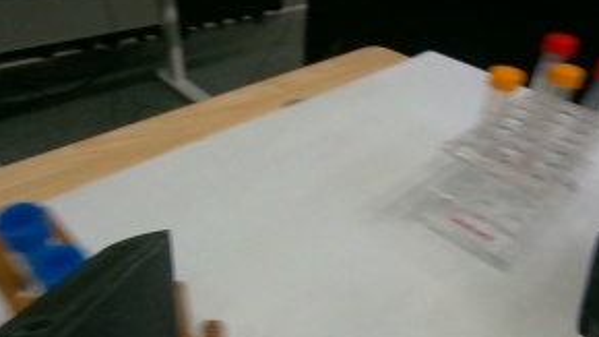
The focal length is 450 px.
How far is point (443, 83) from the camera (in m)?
0.576
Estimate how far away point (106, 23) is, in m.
1.554
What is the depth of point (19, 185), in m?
0.382
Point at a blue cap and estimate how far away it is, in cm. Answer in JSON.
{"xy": [21, 226], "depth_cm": 15.3}
